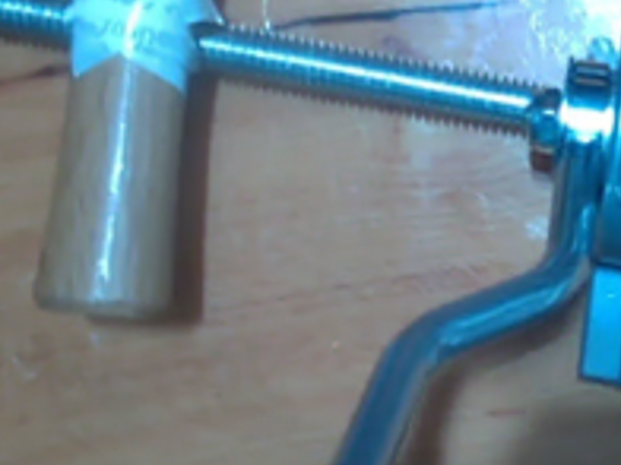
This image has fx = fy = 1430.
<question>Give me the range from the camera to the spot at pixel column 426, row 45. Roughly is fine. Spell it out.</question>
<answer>Forty-four centimetres</answer>
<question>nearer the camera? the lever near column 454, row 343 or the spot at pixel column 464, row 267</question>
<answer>The lever near column 454, row 343</answer>
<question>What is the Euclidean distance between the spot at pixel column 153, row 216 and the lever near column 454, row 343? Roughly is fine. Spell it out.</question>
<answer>Twelve centimetres</answer>
